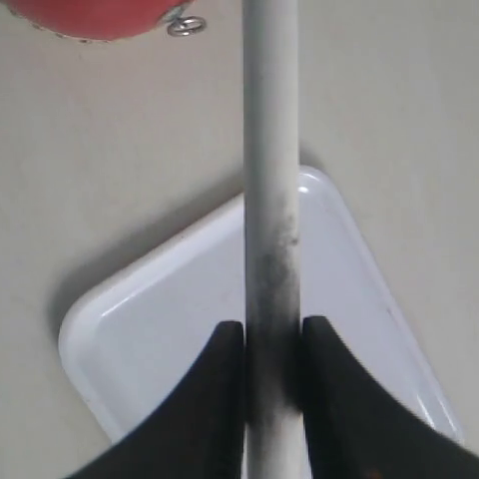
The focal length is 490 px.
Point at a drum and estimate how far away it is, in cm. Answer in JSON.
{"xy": [95, 15], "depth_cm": 22.3}
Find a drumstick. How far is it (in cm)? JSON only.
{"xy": [272, 149], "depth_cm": 10.2}
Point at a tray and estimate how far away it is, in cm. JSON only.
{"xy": [150, 324], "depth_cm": 28.7}
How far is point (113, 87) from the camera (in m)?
0.282
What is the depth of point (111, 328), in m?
0.277
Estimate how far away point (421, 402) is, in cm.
37.1
